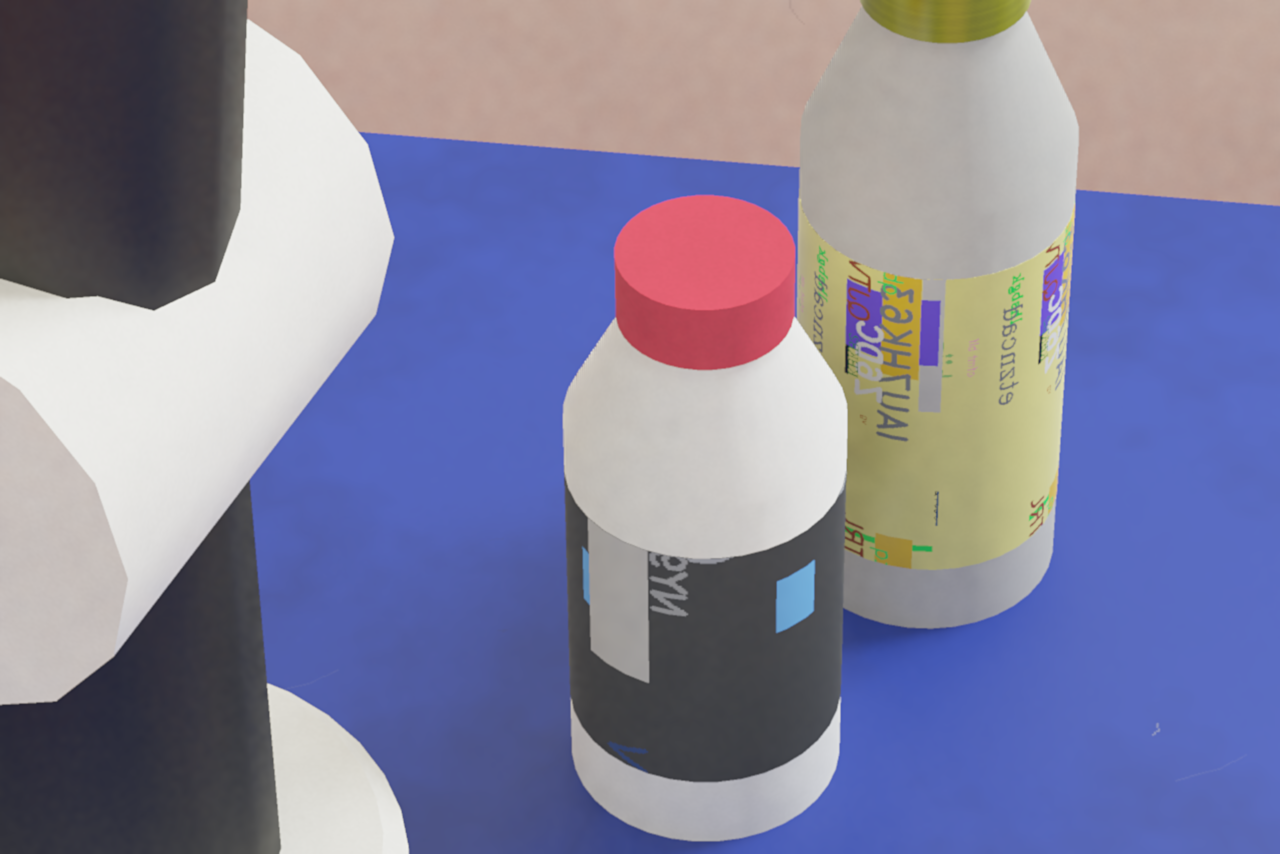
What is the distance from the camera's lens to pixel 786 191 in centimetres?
99.0

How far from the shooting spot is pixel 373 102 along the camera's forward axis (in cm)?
124.6

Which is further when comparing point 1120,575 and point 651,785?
point 1120,575

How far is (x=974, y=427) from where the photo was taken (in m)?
0.86

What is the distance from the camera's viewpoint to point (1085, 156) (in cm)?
122.5

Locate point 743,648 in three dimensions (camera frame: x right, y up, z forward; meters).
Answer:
(0.018, -0.038, 0.821)

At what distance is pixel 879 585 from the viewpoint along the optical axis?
0.89 metres

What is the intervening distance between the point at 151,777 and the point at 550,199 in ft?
0.86

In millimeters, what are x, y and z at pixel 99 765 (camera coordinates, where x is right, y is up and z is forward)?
(-84, -53, 747)

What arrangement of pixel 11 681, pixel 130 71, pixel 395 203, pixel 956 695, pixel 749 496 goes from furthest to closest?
pixel 395 203 → pixel 956 695 → pixel 749 496 → pixel 11 681 → pixel 130 71

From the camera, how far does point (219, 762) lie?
763mm

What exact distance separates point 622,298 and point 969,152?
72 mm

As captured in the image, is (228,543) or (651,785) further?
(651,785)

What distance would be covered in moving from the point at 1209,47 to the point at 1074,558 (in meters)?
0.32

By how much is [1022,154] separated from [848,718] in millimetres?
114

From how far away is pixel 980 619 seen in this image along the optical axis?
0.89m

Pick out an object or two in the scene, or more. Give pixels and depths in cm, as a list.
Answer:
- bottle [705, 533]: 80.2 cm

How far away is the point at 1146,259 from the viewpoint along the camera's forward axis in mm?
972
